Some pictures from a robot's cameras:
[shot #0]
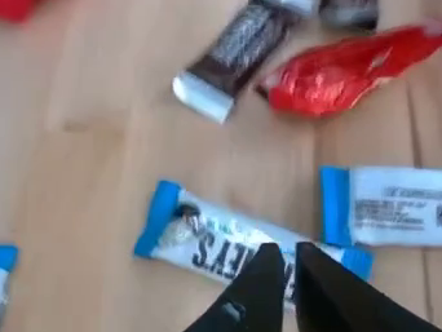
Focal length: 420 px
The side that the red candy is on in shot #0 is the right.
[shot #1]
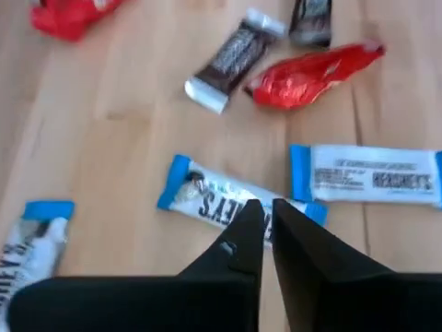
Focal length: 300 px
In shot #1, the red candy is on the right.
